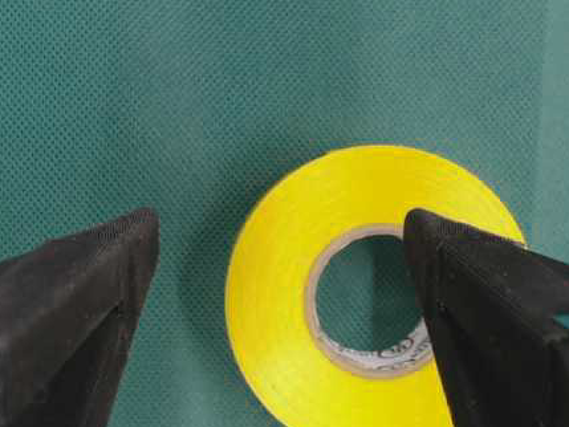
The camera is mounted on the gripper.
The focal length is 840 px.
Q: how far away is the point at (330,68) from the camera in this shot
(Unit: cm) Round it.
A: 22cm.
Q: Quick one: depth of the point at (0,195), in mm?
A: 212mm.
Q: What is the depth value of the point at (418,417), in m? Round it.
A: 0.21m.
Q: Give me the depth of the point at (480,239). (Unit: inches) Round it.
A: 5in.
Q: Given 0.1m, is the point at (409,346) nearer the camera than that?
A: No.
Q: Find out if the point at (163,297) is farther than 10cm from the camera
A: Yes.
